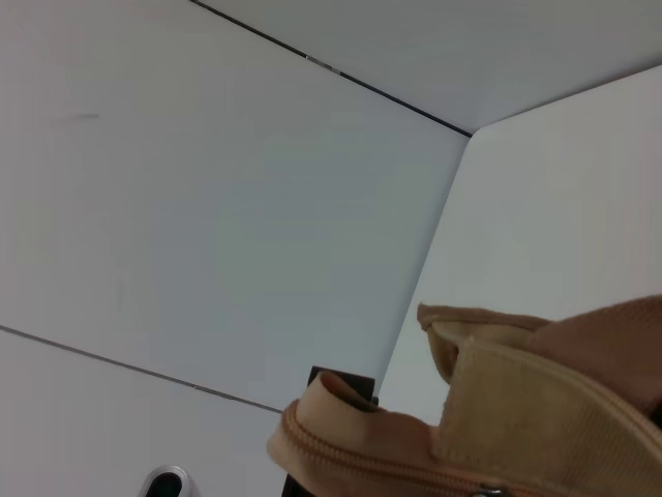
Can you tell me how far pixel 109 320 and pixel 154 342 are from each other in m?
0.05

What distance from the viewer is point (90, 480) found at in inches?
26.77

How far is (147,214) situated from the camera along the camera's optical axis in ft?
2.27

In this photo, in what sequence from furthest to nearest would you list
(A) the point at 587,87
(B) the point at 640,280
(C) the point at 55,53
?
(C) the point at 55,53, (A) the point at 587,87, (B) the point at 640,280

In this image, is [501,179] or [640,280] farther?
[501,179]

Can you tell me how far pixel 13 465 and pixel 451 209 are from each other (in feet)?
1.84

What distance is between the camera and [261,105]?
727 mm

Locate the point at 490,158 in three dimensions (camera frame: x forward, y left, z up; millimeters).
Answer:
(723, -176, 104)

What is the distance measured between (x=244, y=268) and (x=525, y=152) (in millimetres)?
335

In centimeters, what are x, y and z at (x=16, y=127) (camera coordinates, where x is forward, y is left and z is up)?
(65.7, 33.4, 12.6)

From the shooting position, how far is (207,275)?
712mm

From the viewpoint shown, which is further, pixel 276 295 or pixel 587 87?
pixel 276 295

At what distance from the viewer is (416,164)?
0.78 meters

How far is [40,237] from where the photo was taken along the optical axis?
664mm

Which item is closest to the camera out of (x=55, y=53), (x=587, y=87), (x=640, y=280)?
(x=640, y=280)

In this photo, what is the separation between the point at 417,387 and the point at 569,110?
0.32 m

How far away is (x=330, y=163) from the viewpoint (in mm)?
752

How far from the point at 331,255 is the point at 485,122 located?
243 millimetres

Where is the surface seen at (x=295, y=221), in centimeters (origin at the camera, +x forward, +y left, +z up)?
(74.1, 5.0, 3.4)

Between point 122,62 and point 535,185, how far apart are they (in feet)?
1.49

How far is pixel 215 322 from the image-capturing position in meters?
0.72

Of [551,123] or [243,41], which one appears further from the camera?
[243,41]

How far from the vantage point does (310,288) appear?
74.7cm
